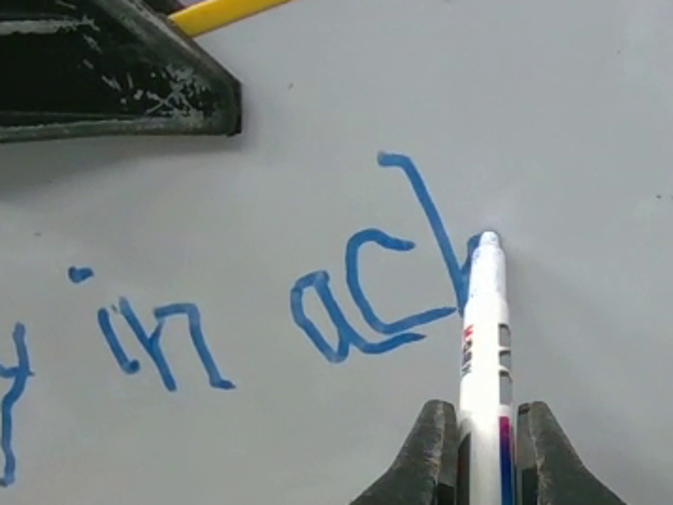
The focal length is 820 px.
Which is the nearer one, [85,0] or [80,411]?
[85,0]

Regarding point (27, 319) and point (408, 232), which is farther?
point (27, 319)

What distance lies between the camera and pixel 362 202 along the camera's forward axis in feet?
0.67

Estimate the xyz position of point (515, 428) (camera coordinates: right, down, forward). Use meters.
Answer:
(0.031, 0.030, 0.137)

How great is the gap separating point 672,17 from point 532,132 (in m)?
0.04

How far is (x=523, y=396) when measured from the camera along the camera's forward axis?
20.9 cm

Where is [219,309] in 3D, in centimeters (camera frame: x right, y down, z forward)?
(-2.9, 1.5, 22.4)

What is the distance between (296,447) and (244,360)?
2.9cm

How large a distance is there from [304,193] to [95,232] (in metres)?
0.06

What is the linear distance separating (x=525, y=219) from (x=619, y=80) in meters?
0.04

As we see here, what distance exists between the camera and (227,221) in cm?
21.5

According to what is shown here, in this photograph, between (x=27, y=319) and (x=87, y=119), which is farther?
(x=27, y=319)

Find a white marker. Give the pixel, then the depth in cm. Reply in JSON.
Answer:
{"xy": [489, 360], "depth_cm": 15.4}

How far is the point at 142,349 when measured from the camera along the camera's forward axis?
234mm

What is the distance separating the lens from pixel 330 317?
217 mm

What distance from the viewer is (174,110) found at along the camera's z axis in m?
0.20

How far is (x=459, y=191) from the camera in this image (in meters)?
0.20

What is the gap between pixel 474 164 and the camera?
0.638 ft
